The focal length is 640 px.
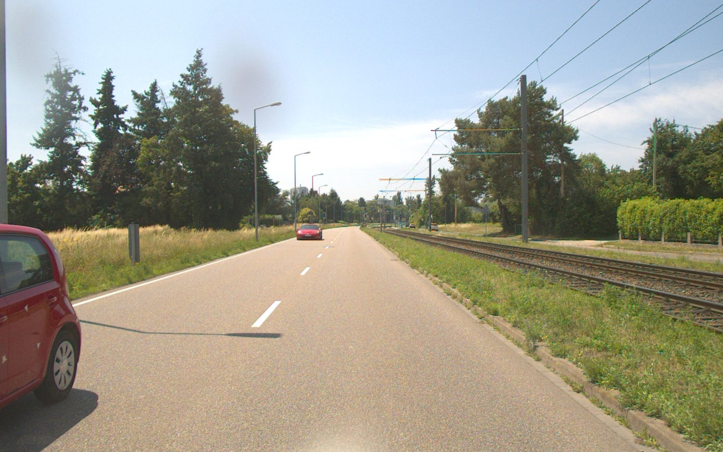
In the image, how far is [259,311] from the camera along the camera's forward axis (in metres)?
11.1

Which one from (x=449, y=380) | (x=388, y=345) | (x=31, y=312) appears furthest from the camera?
(x=388, y=345)

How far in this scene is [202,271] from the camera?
65.4 ft

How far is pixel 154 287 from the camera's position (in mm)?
14899

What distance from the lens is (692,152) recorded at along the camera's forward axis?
6007cm

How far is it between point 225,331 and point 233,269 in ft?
38.1

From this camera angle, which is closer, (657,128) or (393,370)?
(393,370)

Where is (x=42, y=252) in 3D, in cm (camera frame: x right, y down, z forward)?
(-268, 21, 540)

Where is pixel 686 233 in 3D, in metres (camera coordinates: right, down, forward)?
(18.91, 0.42, 37.30)

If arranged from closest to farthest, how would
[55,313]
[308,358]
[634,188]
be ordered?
1. [55,313]
2. [308,358]
3. [634,188]

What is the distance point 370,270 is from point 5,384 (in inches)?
631

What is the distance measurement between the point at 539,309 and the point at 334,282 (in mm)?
7830

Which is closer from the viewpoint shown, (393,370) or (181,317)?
(393,370)

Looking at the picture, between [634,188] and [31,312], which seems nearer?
[31,312]

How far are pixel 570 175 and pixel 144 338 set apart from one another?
187 feet

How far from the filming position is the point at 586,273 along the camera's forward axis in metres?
19.7

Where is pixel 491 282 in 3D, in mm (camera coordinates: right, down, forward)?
(2818, 1161, 13974)

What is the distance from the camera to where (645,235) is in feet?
140

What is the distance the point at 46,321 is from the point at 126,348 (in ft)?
9.48

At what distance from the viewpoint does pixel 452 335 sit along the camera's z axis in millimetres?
8837

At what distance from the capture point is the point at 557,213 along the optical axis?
59.2 m

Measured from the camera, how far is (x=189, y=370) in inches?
263

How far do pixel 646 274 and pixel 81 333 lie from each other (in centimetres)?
1669
